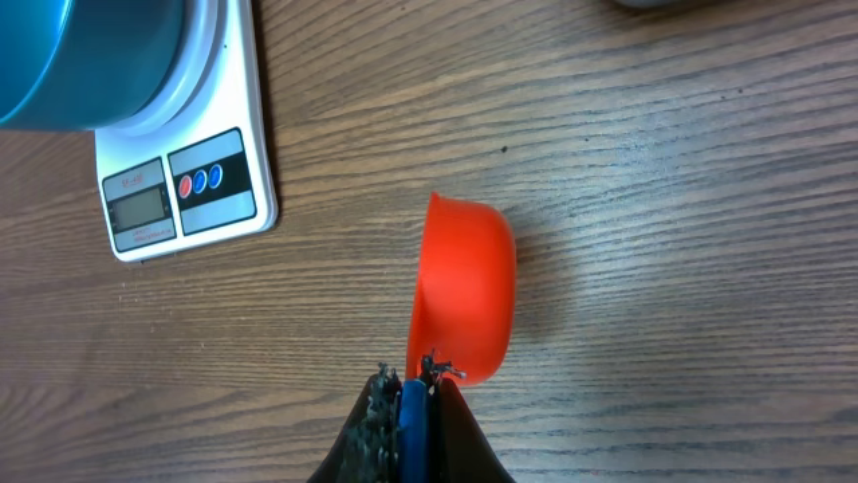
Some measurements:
(1) How big is the orange scoop along its longest side?
Solution: ~2.2 inches.
(2) The bright blue bowl is how far from the camera?
Solution: ~8.1 inches.
(3) Quick one: depth of the white scale?
Solution: ~11.1 inches.
